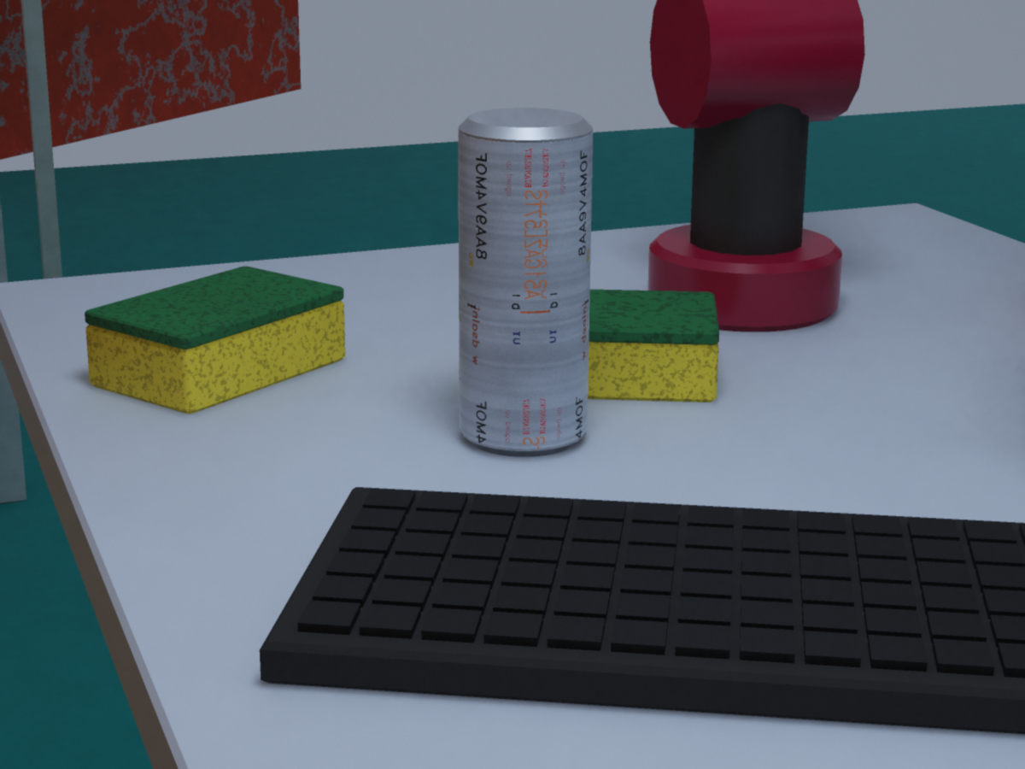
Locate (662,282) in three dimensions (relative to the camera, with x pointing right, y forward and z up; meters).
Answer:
(0.076, 0.908, 0.052)

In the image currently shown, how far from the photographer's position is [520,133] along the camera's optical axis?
68.1cm

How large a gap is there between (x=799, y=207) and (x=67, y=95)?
4.639m

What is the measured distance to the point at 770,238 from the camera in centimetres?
89.5

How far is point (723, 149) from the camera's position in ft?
2.904

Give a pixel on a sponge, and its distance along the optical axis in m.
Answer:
(214, 337), 0.771 m

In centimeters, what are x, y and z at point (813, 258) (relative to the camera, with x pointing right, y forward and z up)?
(15.0, 89.2, 6.3)

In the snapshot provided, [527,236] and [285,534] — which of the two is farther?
[527,236]

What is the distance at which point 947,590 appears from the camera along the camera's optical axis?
0.565 m

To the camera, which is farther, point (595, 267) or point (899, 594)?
point (595, 267)

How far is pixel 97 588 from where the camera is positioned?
63.3 centimetres

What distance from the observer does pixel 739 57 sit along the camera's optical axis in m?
0.850

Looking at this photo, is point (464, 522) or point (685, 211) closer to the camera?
point (464, 522)

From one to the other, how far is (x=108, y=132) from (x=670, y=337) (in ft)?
16.017

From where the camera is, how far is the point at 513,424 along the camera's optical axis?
71.6 cm

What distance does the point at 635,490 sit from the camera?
0.690 metres

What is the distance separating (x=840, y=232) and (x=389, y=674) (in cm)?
63.4

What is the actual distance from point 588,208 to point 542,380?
71 mm
